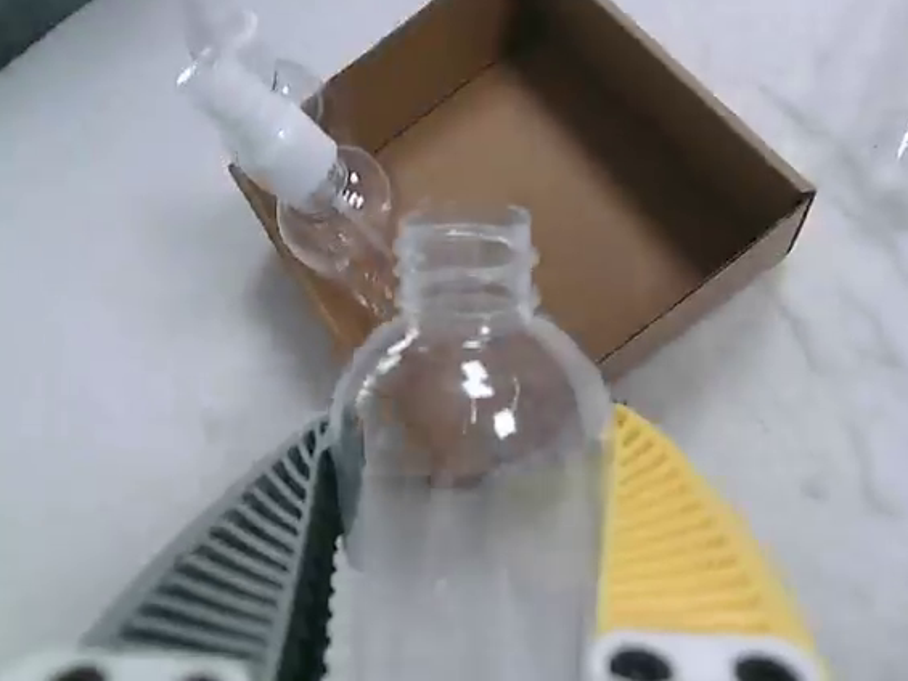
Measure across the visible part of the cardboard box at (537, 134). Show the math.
True span ≈ 14.9 cm
Edge pixels: (412, 19), (719, 302)
Span in pixels = √((719 − 412)² + (302 − 19)²) = 418 px
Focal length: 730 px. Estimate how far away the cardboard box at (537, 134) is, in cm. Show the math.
Distance from the camera = focal length × true span / span in pixels = 730 × 14.9 / 418 = 26.0 cm
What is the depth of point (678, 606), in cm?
9.3
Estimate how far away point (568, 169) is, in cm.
28.4
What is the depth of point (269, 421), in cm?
28.8
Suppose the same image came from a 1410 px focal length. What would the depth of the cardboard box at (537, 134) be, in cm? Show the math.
Distance from the camera = focal length × true span / span in pixels = 1410 × 14.9 / 418 = 50.3 cm
